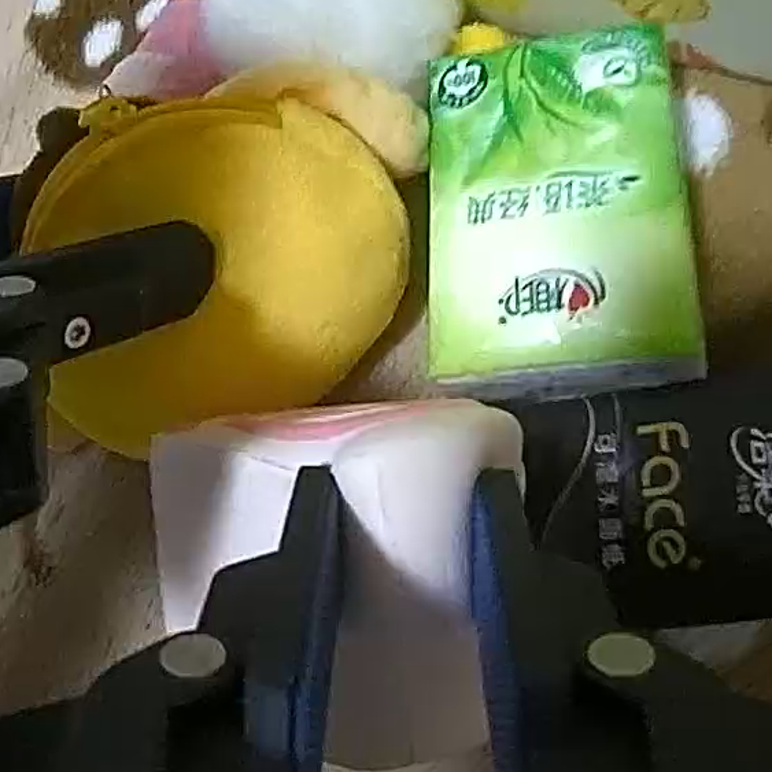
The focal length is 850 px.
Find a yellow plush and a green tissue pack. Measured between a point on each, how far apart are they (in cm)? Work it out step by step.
Yellow plush: at (296, 206), depth ~ 16.2 cm
Green tissue pack: at (562, 262), depth ~ 15.6 cm
Gap in the image plane ~ 5.1 cm
Depth gap = 16.2 - 15.6 = 0.6 cm
Distance = sqrt(gap in the image plane**2 + depth gap**2) = sqrt(5.1**2 + 0.6**2) = 5.1 cm
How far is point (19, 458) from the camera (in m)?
0.091
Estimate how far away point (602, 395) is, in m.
0.154
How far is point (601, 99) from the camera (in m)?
0.164
